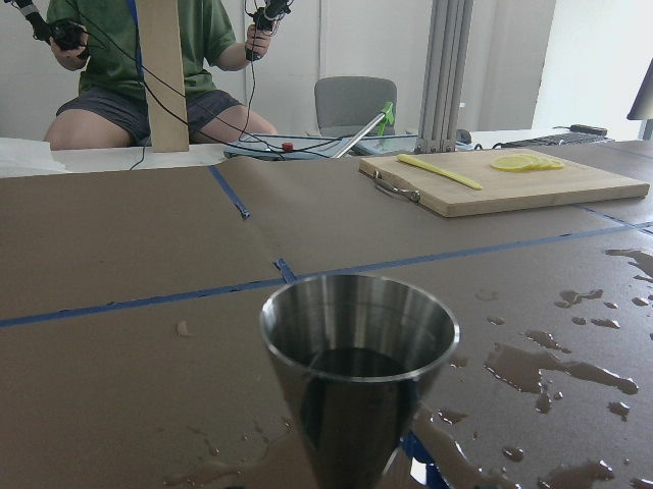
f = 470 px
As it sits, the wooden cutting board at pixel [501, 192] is 17mm tall.
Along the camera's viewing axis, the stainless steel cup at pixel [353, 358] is 138mm out.
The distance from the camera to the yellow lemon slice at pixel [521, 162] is 699mm.
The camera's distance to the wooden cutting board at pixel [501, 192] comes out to 583mm.
